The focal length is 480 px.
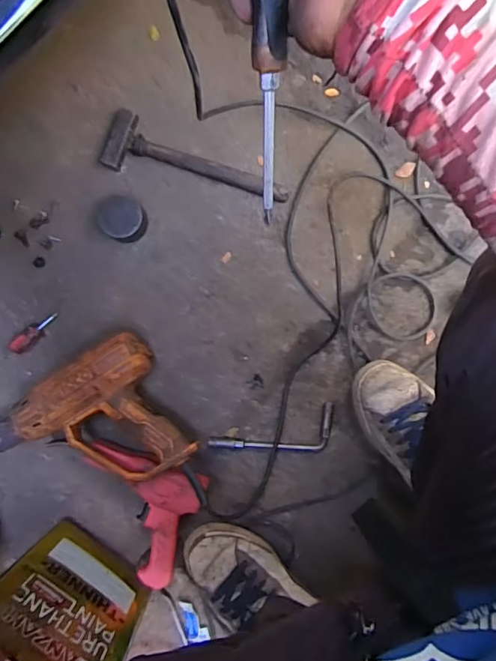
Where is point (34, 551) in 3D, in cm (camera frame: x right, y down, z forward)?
(-25.5, 26.3, 57.6)

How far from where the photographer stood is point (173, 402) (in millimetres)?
671

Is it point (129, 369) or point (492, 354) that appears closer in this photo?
point (492, 354)

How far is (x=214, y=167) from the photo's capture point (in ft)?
2.219

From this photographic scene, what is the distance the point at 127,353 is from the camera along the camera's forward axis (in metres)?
0.605

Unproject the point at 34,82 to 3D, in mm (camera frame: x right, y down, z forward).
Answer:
(-301, -349, 679)

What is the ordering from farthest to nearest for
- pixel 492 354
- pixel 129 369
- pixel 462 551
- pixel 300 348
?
1. pixel 300 348
2. pixel 129 369
3. pixel 462 551
4. pixel 492 354

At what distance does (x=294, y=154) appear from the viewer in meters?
0.662

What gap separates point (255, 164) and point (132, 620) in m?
0.614

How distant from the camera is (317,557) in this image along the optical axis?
2.175 feet

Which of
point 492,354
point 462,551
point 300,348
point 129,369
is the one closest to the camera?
point 492,354

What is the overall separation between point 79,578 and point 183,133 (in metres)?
0.602

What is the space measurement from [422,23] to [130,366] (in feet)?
1.636

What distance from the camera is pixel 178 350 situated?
0.676m

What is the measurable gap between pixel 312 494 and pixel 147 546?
0.792 feet

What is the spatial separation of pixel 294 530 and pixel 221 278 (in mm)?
366

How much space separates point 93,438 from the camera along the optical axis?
0.667m

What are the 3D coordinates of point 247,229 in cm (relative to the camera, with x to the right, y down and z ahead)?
(-0.1, -14.0, 67.2)

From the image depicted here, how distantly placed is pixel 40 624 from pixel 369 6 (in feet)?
1.938

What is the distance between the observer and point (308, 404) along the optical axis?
669mm

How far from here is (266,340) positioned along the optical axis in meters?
0.675

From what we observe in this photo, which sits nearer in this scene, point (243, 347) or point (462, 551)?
point (462, 551)
